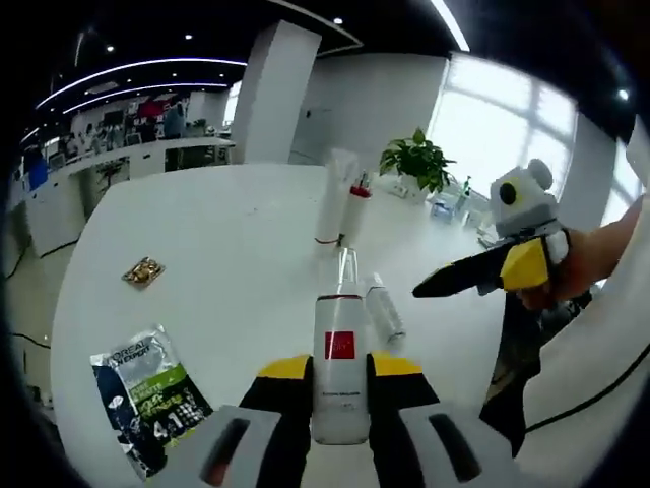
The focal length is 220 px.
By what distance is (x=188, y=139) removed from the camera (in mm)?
1965

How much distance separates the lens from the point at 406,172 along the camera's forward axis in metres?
0.99

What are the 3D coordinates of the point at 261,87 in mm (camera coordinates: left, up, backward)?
(865, 2000, -1837)

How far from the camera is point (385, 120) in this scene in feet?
7.63

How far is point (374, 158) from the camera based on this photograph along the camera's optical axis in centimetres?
259.2

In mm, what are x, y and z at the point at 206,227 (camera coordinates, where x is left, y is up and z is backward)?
(264, 62, -383)

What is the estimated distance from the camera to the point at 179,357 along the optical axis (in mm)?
163

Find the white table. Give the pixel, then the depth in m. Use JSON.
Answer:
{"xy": [223, 234], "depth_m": 0.377}

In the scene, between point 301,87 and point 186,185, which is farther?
point 301,87

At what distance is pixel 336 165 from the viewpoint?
0.982 feet

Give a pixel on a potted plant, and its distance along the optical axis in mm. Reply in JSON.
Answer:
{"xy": [416, 158], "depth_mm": 912}

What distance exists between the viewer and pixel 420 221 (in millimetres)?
763

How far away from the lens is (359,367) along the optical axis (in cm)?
9.3

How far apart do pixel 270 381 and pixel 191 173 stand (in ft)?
3.00

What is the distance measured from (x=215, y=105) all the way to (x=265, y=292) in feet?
21.14

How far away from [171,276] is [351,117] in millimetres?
3130

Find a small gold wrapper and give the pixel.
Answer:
(142, 271)

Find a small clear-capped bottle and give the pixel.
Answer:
[385, 311]

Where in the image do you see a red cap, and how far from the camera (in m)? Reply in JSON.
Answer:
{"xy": [360, 189], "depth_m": 0.347}

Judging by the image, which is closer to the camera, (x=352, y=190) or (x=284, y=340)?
(x=284, y=340)

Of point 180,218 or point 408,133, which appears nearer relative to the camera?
point 180,218

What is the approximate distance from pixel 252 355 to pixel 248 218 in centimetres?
33.9

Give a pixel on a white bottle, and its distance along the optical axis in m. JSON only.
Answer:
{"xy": [340, 351], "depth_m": 0.098}
